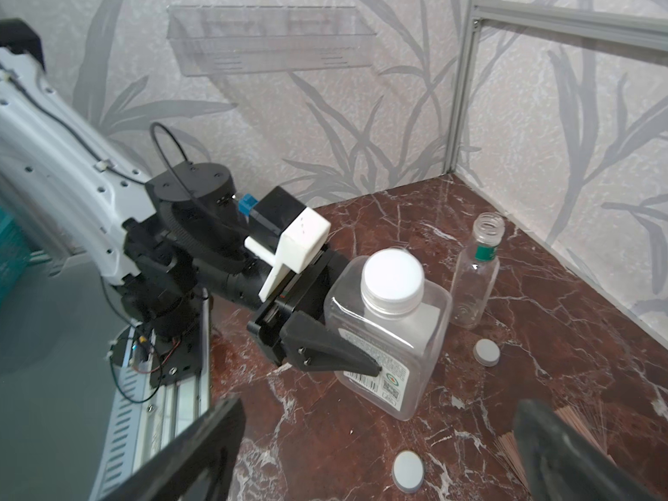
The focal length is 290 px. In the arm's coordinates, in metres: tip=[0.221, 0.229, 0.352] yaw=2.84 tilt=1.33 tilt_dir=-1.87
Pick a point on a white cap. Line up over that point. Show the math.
White cap: pixel (391, 276)
Going straight down, the gripper lands: below the image
Gap right in the image ≈ 0.008 m
Gap up in the image ≈ 0.083 m
Image right, in the arm's axes = (cos(yaw), sin(yaw)) = (cos(2.84), sin(2.84)) = (-0.955, 0.297)
Image up, in the arm's axes = (-sin(yaw), cos(yaw)) = (-0.297, -0.955)
Move = gap right · image right + gap up · image up = 0.008 · (-0.955, 0.297) + 0.083 · (-0.297, -0.955) = (-0.032, -0.077) m
Target = tip + move = (0.221, 0.229) + (-0.032, -0.077) = (0.189, 0.152) m
Length of the move = √((-0.032)² + (-0.077)²) = 0.083 m
Lined up before moving (within 0.02 m)? 0.083 ≥ 0.02, so no
